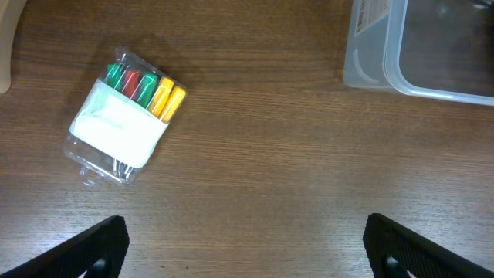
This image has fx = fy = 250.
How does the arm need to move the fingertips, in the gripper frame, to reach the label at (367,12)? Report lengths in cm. 10.0 centimeters right; 7.6 centimeters up; 16.2 centimeters forward
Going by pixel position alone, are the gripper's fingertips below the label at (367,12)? Yes
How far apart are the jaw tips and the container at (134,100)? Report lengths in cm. About 17.2 centimeters
